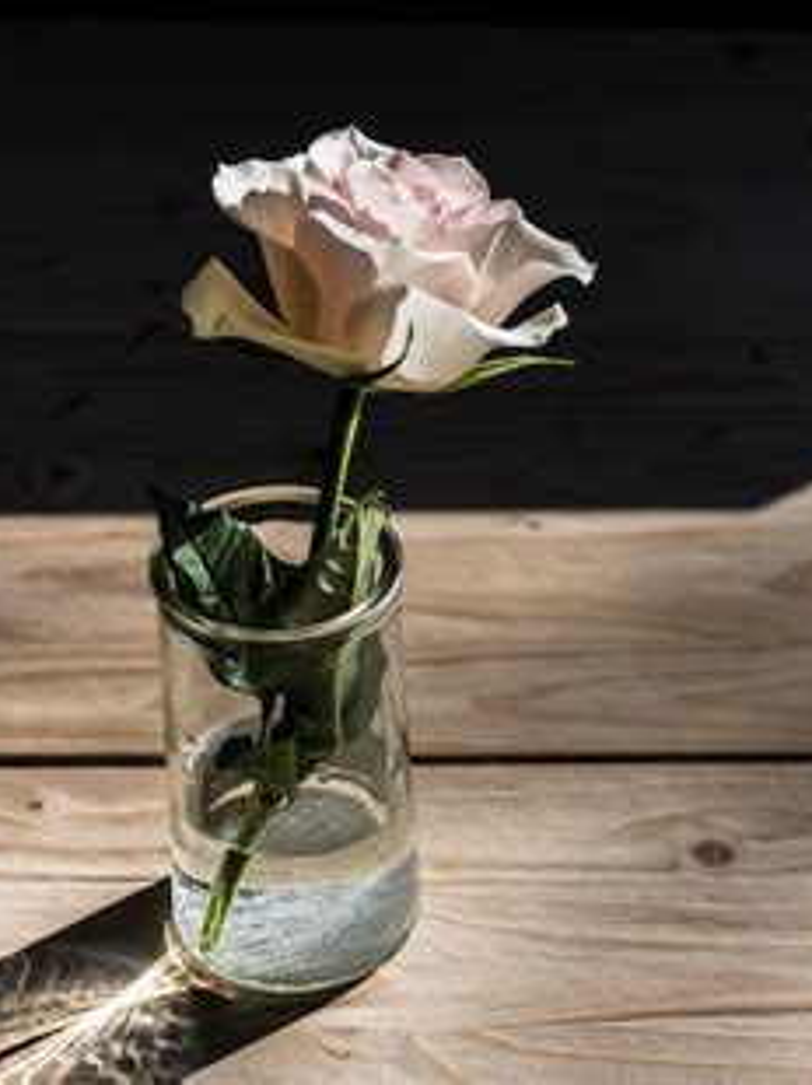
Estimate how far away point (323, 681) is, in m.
1.11
